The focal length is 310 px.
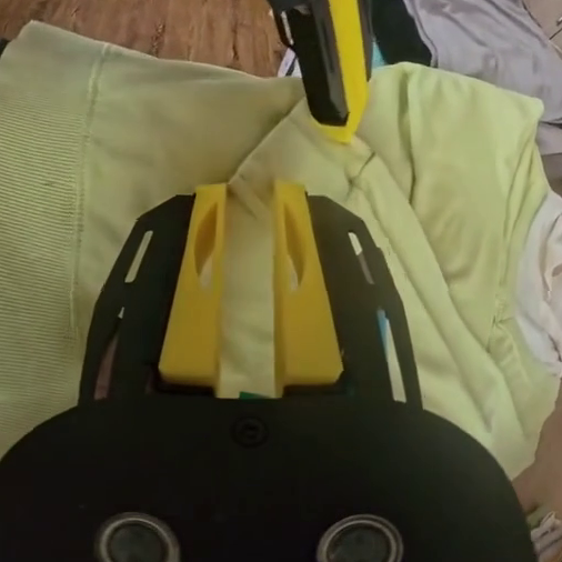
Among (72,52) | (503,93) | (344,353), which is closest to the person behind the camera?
(344,353)

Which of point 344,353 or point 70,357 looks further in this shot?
point 70,357

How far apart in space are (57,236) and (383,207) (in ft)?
0.755

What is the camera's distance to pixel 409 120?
29.2 centimetres

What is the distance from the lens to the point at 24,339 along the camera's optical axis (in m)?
0.133

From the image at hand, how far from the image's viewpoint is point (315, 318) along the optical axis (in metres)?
0.077

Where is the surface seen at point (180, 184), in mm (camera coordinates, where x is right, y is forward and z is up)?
(-60, 172, 55)

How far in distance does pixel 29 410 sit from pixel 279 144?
0.755 ft

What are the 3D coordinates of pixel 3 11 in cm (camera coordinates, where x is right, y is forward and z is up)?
(-114.5, 59.2, 99.7)

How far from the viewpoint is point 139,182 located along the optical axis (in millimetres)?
160

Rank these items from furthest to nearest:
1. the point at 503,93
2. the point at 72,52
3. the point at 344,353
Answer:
the point at 503,93 → the point at 72,52 → the point at 344,353

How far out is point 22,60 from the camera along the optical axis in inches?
4.74

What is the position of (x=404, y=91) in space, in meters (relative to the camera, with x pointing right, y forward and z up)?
(0.148, 0.294, 0.204)

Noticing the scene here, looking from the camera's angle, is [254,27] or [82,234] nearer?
[82,234]

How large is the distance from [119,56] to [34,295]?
16.6 cm

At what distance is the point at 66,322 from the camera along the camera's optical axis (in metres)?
0.149

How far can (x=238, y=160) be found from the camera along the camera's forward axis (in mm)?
190

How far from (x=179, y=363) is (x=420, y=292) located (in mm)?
265

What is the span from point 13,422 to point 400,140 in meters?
0.393

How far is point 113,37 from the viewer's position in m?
0.766

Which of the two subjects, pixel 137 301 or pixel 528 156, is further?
pixel 528 156

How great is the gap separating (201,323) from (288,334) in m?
0.020

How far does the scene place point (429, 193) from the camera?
30.7cm
